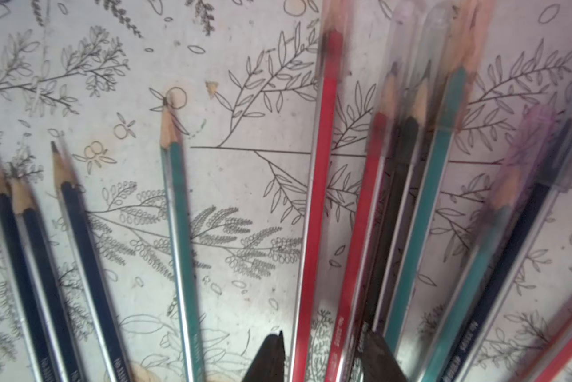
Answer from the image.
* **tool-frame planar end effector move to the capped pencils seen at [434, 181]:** Right: 3.8 cm; up: 4.2 cm.
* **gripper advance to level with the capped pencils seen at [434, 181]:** 3.1 cm.
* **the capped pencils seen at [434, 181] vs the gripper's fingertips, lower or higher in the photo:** Higher.
